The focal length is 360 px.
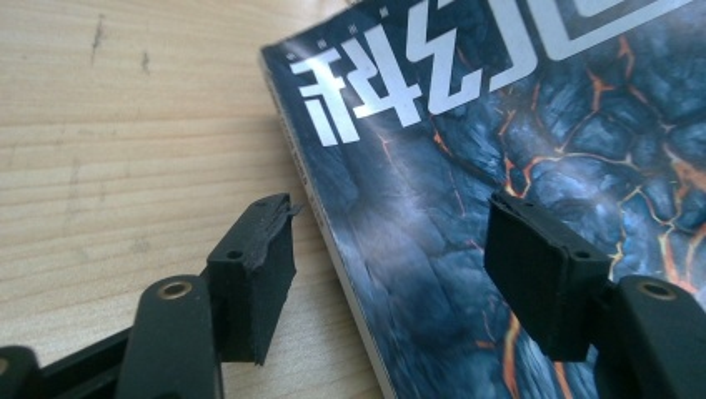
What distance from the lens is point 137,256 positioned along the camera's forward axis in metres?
0.117

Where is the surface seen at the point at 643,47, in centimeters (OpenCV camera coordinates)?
(9.8, -5.2, 12.2)

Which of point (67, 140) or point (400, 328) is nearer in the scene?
point (400, 328)

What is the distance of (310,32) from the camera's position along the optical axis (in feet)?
0.508

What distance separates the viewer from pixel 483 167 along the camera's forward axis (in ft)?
0.440

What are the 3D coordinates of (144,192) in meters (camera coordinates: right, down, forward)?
(-0.077, -0.003, 0.131)

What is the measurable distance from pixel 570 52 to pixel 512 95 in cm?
2.4

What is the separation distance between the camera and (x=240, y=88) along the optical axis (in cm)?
17.7

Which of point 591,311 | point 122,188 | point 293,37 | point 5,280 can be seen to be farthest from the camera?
point 293,37

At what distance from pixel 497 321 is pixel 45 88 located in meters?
0.190

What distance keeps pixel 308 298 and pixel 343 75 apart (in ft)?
0.296

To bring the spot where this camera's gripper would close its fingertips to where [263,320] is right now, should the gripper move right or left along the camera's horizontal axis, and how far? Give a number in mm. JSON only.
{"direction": "left", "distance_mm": 27}

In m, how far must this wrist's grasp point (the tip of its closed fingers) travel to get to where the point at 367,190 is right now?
0.023

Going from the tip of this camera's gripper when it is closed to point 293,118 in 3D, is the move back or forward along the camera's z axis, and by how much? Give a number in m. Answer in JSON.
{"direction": "forward", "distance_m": 0.025}

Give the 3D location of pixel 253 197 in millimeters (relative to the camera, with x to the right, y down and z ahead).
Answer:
(-39, -1, 143)

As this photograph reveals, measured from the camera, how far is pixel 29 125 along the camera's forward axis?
0.443 feet

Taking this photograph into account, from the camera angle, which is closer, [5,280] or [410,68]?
[5,280]

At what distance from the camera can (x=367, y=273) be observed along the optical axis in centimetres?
11.9

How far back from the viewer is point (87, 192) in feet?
0.413

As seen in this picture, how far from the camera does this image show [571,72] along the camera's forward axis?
12.9cm

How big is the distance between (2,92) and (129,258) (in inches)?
3.63

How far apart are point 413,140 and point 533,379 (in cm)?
8.8

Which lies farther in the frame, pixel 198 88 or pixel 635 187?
pixel 198 88

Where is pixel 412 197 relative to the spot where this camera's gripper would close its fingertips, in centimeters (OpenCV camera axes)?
(1.2, -0.8, 2.0)

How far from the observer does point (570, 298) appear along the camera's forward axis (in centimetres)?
6.6

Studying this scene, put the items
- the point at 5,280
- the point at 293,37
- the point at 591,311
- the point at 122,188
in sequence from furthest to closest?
the point at 293,37 > the point at 122,188 > the point at 5,280 > the point at 591,311

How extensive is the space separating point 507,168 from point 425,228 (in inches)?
1.49
